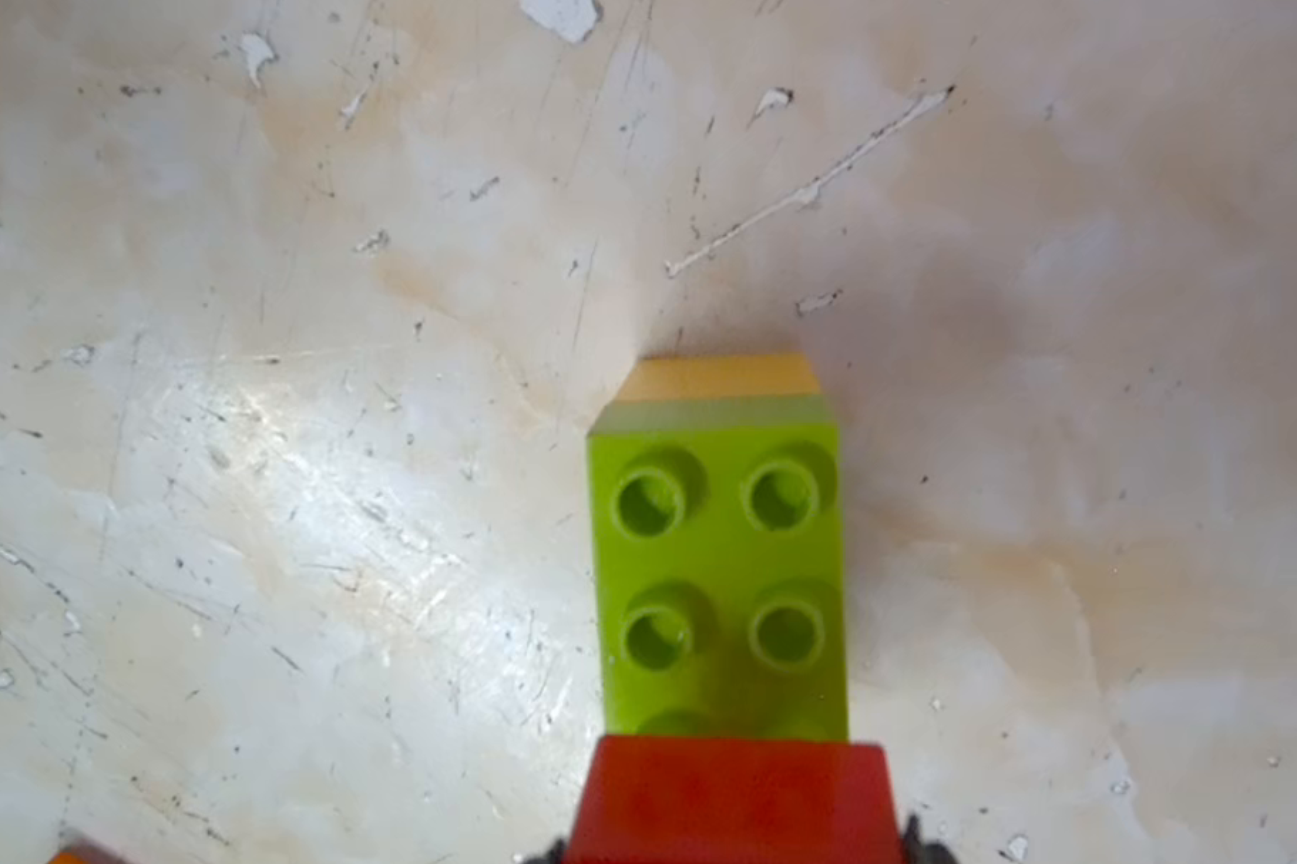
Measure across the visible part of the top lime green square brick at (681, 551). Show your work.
Physical span: about 3.1 cm
Edges: (596, 555), (841, 546)
Span in the image = sqrt((841 - 596)^2 + (555 - 546)^2) = 245 px
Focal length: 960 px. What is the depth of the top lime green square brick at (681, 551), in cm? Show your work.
Distance from the camera = focal length * physical span / span in the image = 960 * 3.1 / 245 = 12.1 cm
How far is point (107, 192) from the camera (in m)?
0.17
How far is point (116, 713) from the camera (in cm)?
18.6
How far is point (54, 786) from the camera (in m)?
0.19
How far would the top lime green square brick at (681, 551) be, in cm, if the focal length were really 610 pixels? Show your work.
Distance from the camera = focal length * physical span / span in the image = 610 * 3.1 / 245 = 7.7 cm
